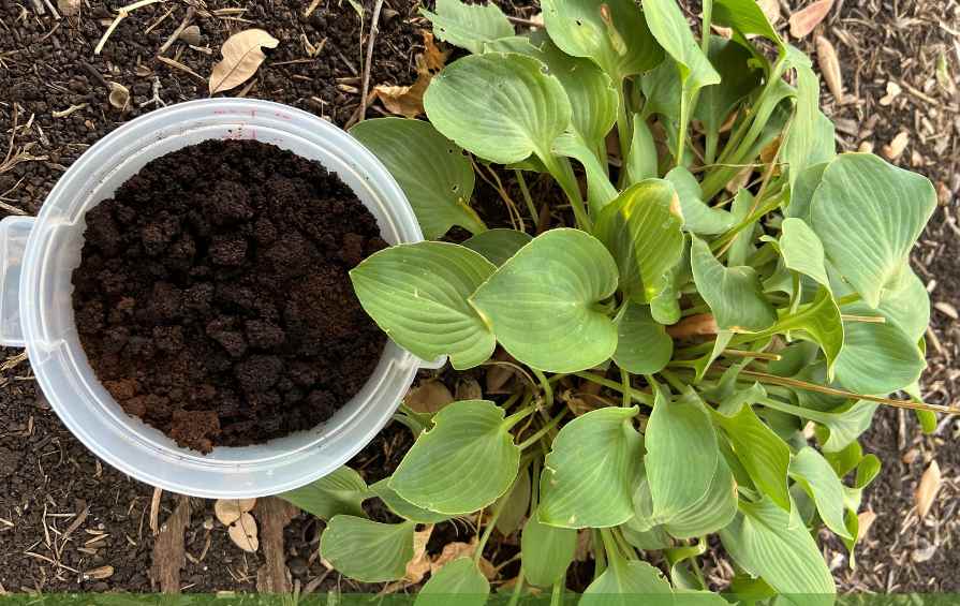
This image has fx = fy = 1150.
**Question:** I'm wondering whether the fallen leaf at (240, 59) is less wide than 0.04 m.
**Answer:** Yes

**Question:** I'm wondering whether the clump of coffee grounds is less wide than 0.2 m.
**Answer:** Yes

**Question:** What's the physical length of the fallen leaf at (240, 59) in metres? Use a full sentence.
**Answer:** The real-world length of the fallen leaf at (240, 59) comes to approximately 0.033 m.

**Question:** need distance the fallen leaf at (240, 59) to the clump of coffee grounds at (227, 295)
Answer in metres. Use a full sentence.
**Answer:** The real-world distance between the fallen leaf at (240, 59) and the clump of coffee grounds at (227, 295) is approximately 0.105 m.

